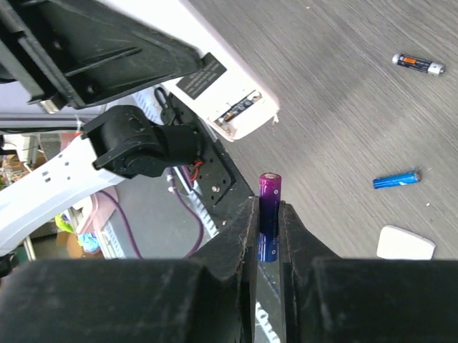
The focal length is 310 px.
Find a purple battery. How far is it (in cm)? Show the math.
Location: (270, 180)
Opposite edges: (268, 261), (271, 173)
Size in pixels = sqrt((271 - 268)^2 + (261 - 173)^2) = 88 px
Real size: about 3.8 cm
Distance = focal length * real size / size in pixels = 310 * 3.8 / 88 = 13.4 cm
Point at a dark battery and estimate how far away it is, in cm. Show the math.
Location: (420, 64)
Opposite edges: (393, 57), (444, 71)
Size in pixels = sqrt((444 - 393)^2 + (71 - 57)^2) = 53 px
Real size: about 4.4 cm
Distance = focal length * real size / size in pixels = 310 * 4.4 / 53 = 25.7 cm
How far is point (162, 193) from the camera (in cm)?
58.4
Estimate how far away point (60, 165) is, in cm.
37.9
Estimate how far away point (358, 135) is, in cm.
31.4
